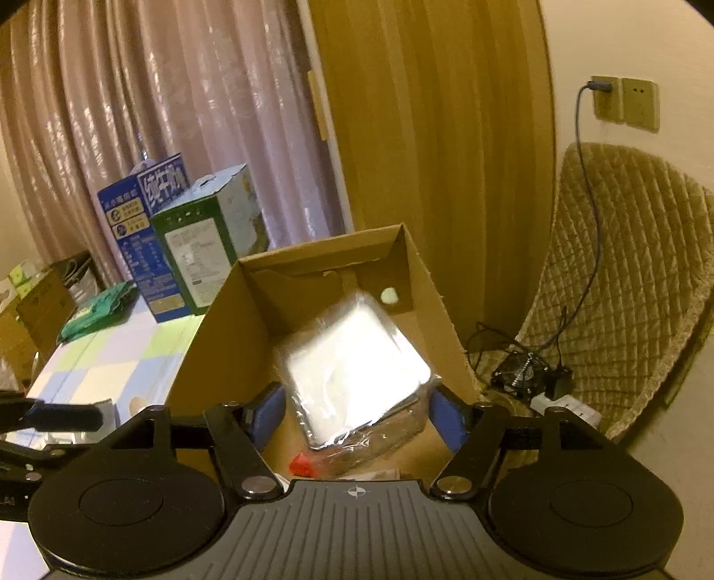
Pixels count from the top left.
Of the two, the spot at 113,124 and the spot at 368,370, which is closest to the camera? -> The spot at 368,370
camera to the spot at 509,391 distance pls
[meters] -> 0.676 meters
Is the spot at 587,325 more than 0.28 meters from where the picture was taken? Yes or no? -> Yes
Tell me the distance between the camera and the spot at 479,256. [meters] -> 0.760 meters
which of the spot at 346,242 and the spot at 110,227 does the camera see from farther away -> The spot at 110,227
Give me the direct distance from the spot at 587,325 to the spot at 368,370. [meters] -> 0.622 meters
